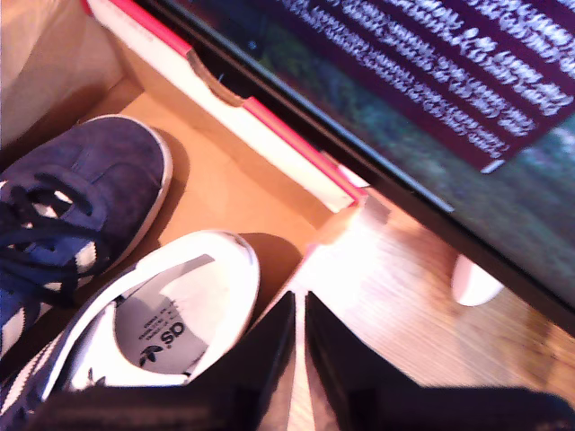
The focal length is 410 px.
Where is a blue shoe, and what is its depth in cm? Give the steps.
Pixel: (83, 197)
Edges: (15, 162), (99, 273)
Size in the image = sqrt((99 - 15)**2 + (273 - 162)**2) = 139 px
Physical size ~ 8.7 cm
Distance from the camera = focal length * physical size / size in the image = 410 * 8.7 / 139 = 25.7 cm
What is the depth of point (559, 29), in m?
0.111
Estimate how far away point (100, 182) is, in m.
0.255
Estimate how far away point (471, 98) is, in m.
0.147
